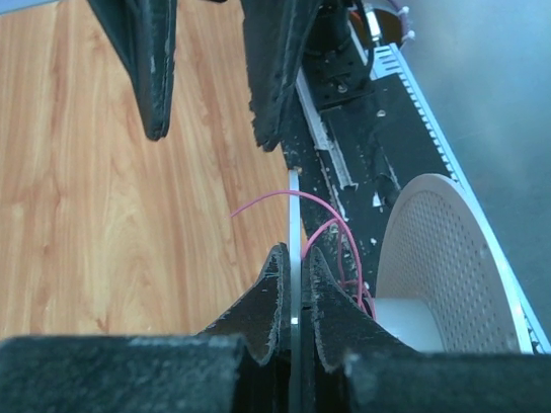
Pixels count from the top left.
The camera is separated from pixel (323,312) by 89 mm.
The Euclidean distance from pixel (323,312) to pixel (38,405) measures 63 mm.
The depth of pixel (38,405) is 33 mm.
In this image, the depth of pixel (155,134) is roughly 148 mm.
